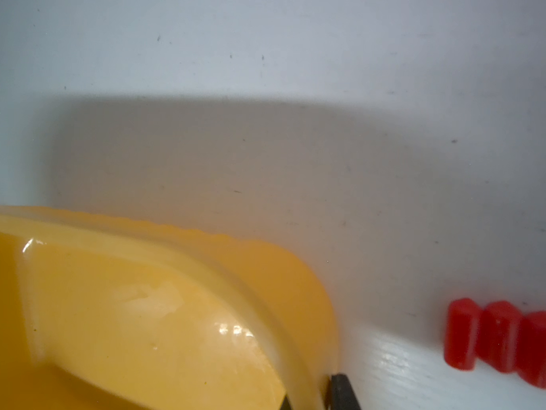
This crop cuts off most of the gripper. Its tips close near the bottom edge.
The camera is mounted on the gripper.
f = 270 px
Q1. Please estimate the fingertips' distance from the single yellow box near (162, 330). In centimeters, please.
A1. 11.5 centimetres

